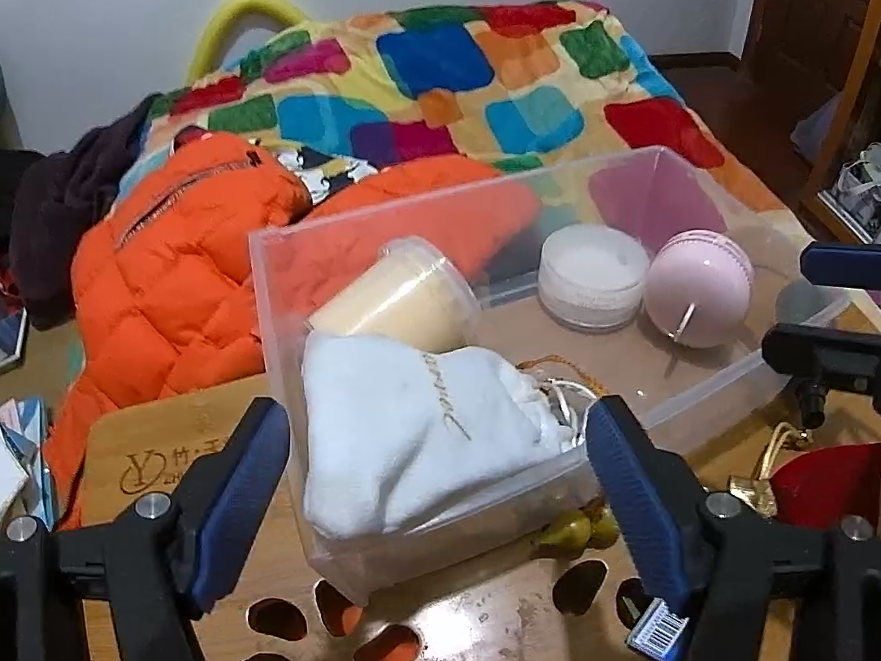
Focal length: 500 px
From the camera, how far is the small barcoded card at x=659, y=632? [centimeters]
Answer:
14.7
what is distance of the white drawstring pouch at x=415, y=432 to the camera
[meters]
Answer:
0.131
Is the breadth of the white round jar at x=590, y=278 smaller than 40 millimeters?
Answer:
No.
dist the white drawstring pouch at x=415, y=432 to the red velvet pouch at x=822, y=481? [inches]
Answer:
7.3
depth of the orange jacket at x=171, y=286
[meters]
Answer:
0.313
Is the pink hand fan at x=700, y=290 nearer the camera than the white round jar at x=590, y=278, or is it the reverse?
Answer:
pink hand fan
